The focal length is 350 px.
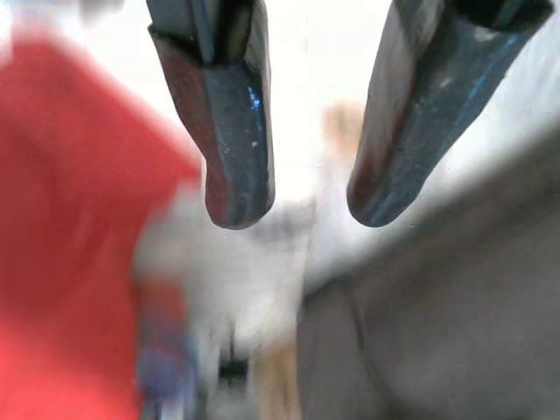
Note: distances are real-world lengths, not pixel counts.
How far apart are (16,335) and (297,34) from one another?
56.3cm

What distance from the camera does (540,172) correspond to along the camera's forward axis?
2.428ft

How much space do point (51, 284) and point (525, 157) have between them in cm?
91.5

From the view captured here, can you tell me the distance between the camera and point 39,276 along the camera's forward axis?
35.8 cm

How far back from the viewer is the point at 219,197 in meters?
0.081

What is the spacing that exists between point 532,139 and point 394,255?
1.431 ft

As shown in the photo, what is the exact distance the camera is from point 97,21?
1.714 ft

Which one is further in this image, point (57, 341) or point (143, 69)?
point (143, 69)

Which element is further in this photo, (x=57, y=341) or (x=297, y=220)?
(x=297, y=220)

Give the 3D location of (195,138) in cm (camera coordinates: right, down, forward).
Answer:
(-1.6, -1.4, 6.4)

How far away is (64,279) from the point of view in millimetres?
380

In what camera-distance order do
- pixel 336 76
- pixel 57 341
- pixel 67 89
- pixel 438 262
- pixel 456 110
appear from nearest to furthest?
pixel 456 110
pixel 57 341
pixel 67 89
pixel 336 76
pixel 438 262

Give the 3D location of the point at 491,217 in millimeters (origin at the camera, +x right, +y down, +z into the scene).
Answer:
(466, 6, 760)

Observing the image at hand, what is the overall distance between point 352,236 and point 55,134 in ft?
2.244

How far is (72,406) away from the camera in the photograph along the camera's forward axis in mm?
348

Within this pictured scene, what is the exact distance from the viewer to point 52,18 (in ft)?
1.674

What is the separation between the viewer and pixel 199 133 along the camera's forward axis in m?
0.062

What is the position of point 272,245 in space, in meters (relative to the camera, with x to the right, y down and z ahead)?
(-0.024, 0.079, 0.883)

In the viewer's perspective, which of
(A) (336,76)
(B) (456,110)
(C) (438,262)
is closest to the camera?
(B) (456,110)

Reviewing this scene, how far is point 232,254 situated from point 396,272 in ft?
1.320

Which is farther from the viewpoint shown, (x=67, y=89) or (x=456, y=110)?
(x=67, y=89)

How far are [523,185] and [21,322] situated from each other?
901 millimetres

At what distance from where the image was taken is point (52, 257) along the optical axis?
38.9cm
